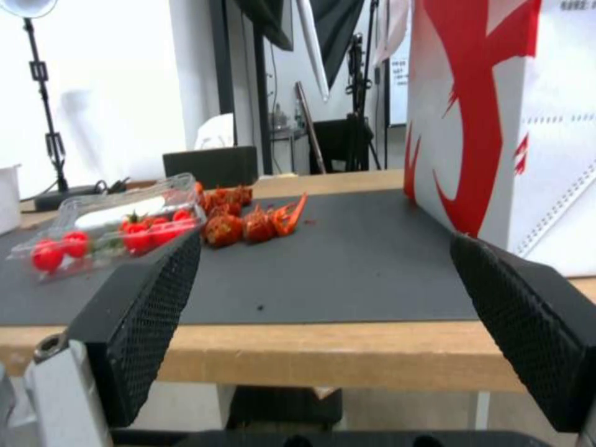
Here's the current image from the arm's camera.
The depth of the crayfish shells near [249, 224] is 38 cm.
The 3D distance between the point at [532, 144] and the crayfish shells near [249, 224] comes to 29 cm.
From the viewpoint of this photo, the takeout bag near [496, 112] is 24 cm away.
Comparing the point at [473, 81] with the point at [226, 177], the nearer to the camera is the point at [473, 81].
Depth-wise, of the point at [139, 71] and the point at [388, 234], the nearer is the point at [388, 234].
